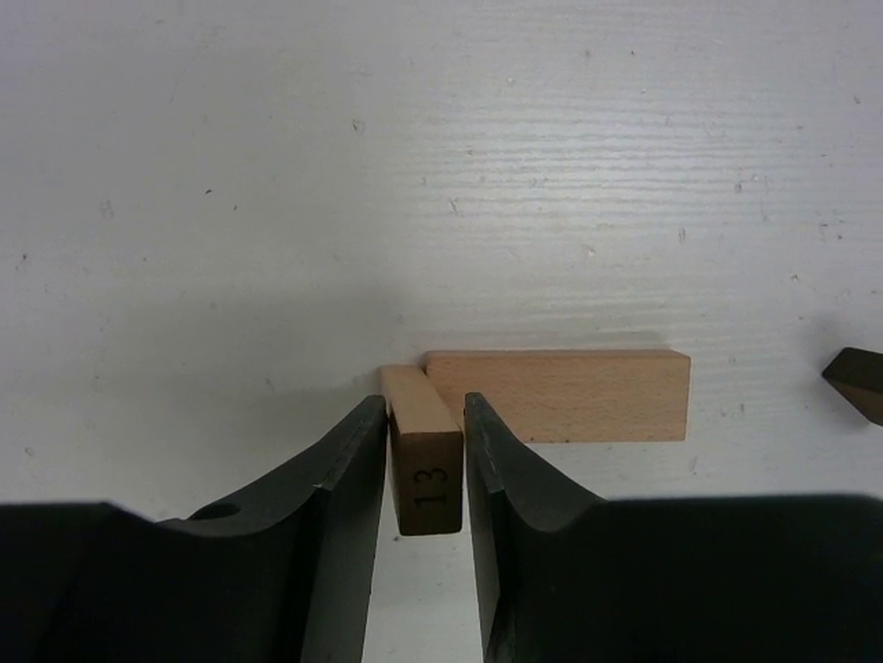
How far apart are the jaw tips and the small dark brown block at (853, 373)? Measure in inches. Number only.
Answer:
6.1
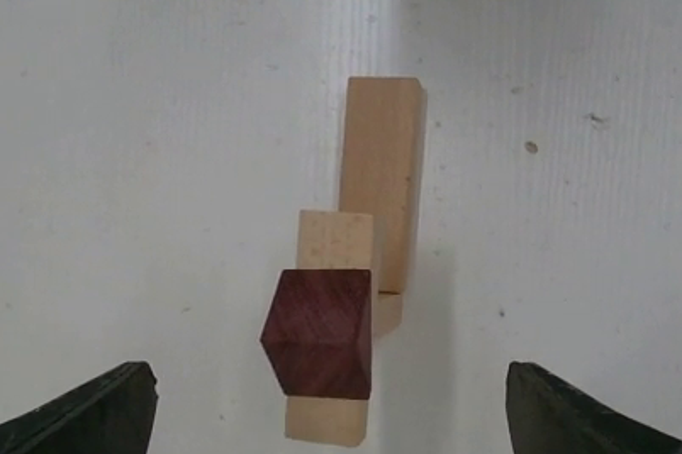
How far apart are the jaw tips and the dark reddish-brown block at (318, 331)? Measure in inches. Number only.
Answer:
1.8
